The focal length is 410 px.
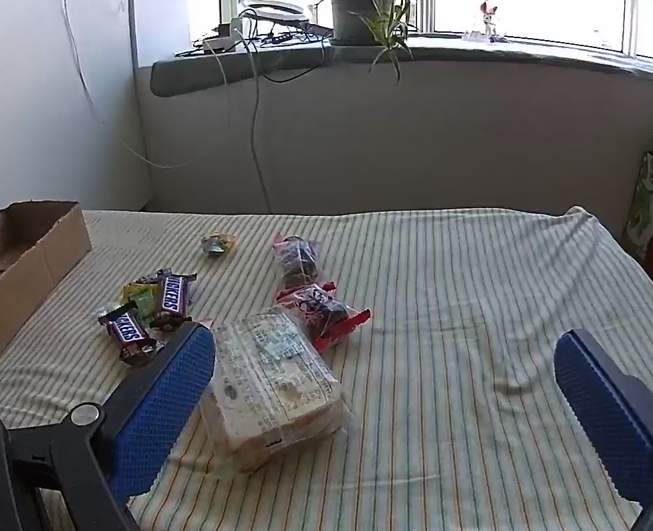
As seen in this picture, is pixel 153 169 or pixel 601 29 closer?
pixel 153 169

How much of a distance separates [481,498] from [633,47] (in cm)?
179.9

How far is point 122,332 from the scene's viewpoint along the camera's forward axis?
311mm

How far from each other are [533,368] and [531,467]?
85mm

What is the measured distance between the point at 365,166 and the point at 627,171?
0.614 meters

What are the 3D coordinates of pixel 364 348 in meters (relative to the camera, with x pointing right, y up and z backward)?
(0.028, -0.064, -0.312)

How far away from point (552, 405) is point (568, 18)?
160.8 cm

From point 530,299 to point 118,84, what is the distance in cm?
85.0

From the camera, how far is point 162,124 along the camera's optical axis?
0.828m

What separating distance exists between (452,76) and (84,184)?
0.738 m

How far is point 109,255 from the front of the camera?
45.8cm

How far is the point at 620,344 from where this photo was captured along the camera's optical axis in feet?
0.876

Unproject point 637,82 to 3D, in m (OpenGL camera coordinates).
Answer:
(0.658, 0.375, -0.627)

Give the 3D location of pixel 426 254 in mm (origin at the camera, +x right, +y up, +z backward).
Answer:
(102, 11, -415)

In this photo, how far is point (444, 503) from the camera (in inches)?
7.69

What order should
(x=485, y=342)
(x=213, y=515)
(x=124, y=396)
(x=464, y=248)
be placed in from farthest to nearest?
(x=464, y=248), (x=485, y=342), (x=213, y=515), (x=124, y=396)

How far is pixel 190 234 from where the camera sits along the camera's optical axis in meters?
0.489

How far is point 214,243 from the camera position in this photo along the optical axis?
43.7cm

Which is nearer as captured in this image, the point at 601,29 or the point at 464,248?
the point at 464,248

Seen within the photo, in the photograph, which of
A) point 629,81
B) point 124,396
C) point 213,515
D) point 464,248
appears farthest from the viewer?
point 629,81

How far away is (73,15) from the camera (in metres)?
0.541

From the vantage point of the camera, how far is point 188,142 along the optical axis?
2.754ft

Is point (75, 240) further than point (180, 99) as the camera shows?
No
